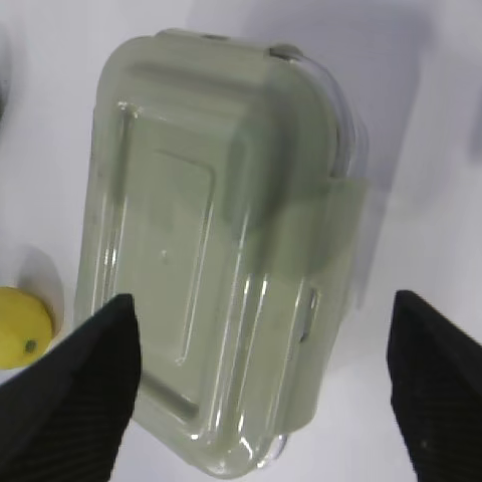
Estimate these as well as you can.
How much distance separates the camera from the box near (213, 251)? Round it. Answer: 0.15 metres
Looking at the gripper, is the box off to its left or its right? Answer: Left
